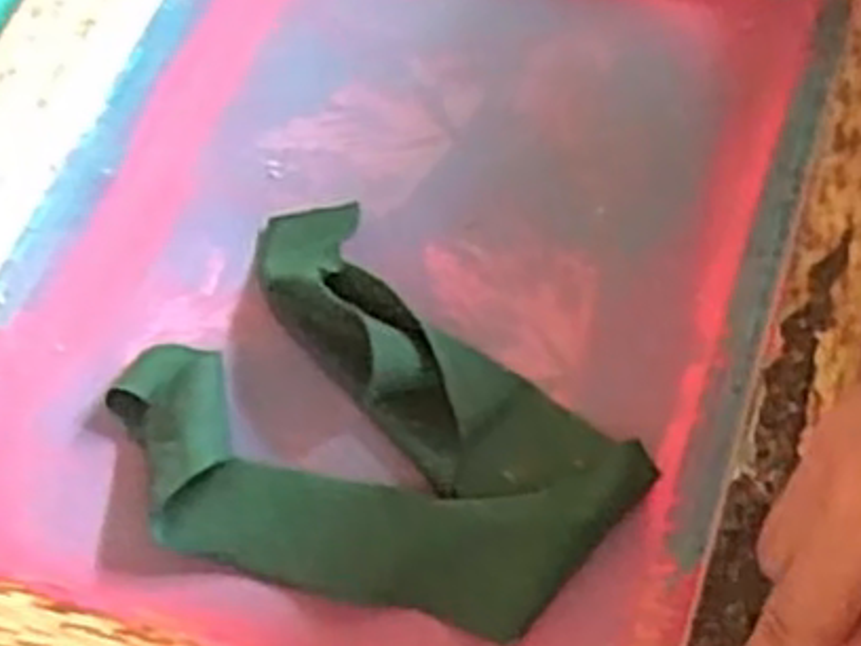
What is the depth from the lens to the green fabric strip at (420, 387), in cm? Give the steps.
Edges: (161, 344), (518, 643)
True size across the line of sight ≈ 17.4 cm
Size in pixels = sqrt((518 - 161)^2 + (643 - 344)^2) = 466 px
Focal length ≈ 1370 px
Depth = focal length * true size / size in pixels = 1370 * 17.4 / 466 = 51.2 cm
